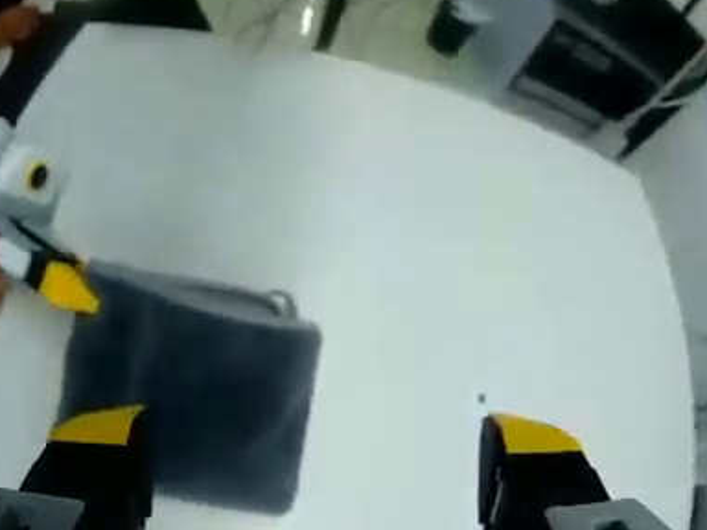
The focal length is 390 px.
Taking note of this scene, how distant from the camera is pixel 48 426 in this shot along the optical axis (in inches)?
9.50

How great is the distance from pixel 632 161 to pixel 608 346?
232.9 cm

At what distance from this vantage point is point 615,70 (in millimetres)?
1715

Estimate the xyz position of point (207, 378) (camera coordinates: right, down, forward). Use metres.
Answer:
(-0.101, 0.081, 0.254)

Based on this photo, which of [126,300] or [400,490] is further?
[400,490]

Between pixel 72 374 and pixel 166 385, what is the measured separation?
0.075 meters

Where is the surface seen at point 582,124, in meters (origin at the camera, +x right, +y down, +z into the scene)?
(1.483, -0.852, 2.062)

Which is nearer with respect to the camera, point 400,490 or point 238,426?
point 238,426

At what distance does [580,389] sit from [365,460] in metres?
0.320

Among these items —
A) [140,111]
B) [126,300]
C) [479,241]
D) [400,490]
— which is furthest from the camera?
[479,241]

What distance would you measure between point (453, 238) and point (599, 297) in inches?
11.36

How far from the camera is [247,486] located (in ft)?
0.820

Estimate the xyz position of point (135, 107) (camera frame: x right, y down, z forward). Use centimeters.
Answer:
(-26.0, -18.9, 39.1)

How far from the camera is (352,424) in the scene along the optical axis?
1.117 ft

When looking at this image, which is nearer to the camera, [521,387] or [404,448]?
[404,448]

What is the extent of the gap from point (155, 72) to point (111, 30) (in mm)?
143

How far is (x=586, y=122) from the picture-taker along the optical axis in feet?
6.680

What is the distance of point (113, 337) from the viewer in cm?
23.6

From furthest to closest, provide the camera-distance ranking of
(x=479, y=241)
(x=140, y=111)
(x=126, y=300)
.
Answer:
(x=479, y=241) > (x=140, y=111) > (x=126, y=300)

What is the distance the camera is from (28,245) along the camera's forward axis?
220 millimetres

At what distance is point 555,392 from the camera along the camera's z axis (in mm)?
431

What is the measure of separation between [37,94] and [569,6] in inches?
86.23

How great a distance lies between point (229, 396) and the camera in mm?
257
